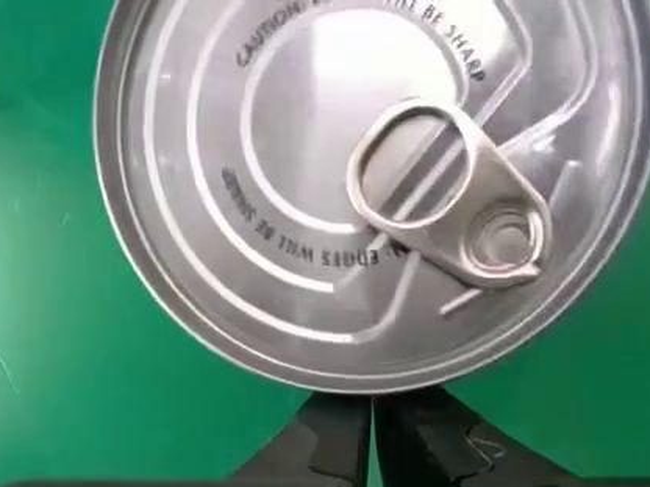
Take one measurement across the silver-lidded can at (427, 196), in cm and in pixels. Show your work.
Physical size ≈ 8.4 cm
Opposite edges: (105, 196), (641, 196)
Apparent size = 641 - 105 = 536 px
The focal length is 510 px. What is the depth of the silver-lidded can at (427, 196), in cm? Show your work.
Depth = focal length * physical size / apparent size = 510 * 8.4 / 536 = 8.0 cm
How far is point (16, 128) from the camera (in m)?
0.154
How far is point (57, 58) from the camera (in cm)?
14.8
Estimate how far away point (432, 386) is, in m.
0.085
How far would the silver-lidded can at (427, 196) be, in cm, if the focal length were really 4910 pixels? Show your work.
Depth = focal length * physical size / apparent size = 4910 * 8.4 / 536 = 76.9 cm
